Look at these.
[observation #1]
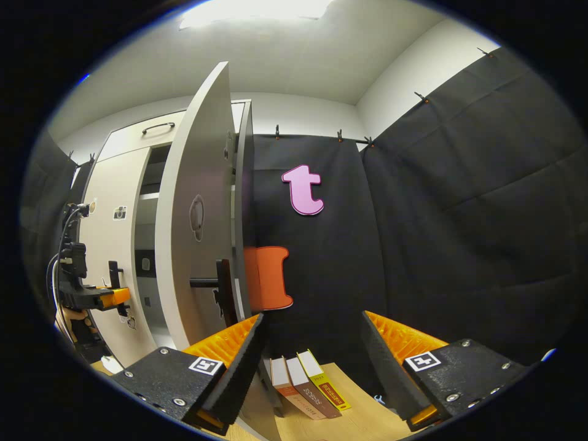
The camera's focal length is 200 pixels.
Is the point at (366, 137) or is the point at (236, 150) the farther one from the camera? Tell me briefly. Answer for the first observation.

The point at (366, 137) sits farther back.

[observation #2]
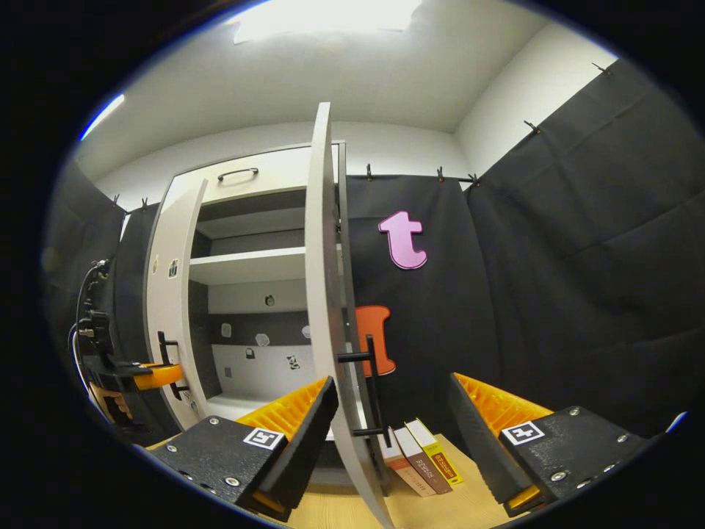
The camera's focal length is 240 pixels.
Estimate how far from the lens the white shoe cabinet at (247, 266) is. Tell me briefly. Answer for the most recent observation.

53.0 cm.

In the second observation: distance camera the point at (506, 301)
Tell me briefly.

Its depth is about 83.8 cm.

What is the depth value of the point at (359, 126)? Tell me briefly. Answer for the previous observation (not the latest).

It's roughly 203.8 cm from the lens.

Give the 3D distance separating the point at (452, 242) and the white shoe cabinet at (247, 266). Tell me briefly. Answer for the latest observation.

Somewhere around 89.3 cm.

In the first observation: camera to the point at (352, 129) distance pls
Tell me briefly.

The depth is 200.1 cm.

